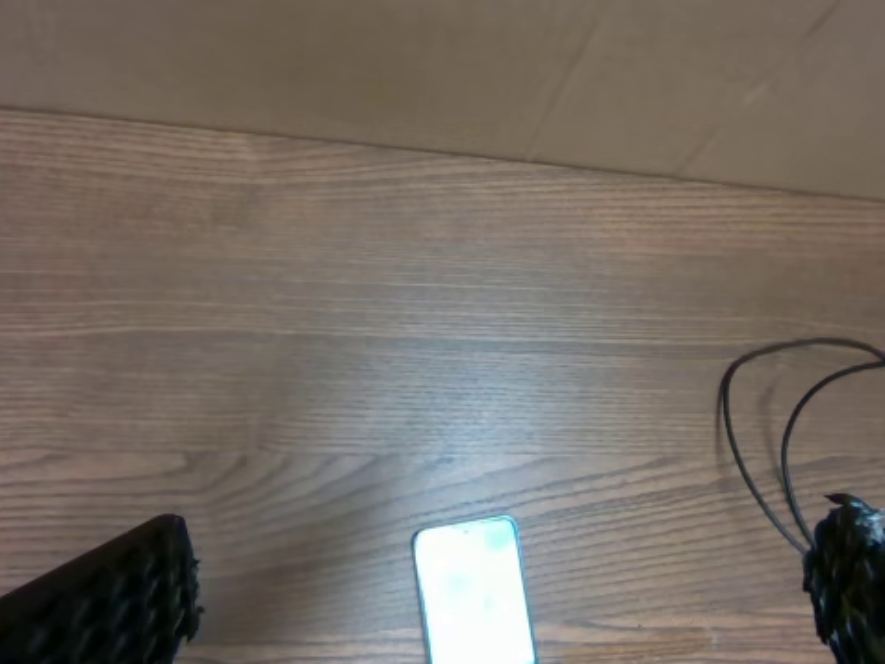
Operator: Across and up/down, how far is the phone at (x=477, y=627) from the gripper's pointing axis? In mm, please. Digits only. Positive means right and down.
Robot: (-6, 298)
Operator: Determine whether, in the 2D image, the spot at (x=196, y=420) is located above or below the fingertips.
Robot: above
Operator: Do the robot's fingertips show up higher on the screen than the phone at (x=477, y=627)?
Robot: yes
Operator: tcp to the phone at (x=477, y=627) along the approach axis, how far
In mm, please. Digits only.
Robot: 218
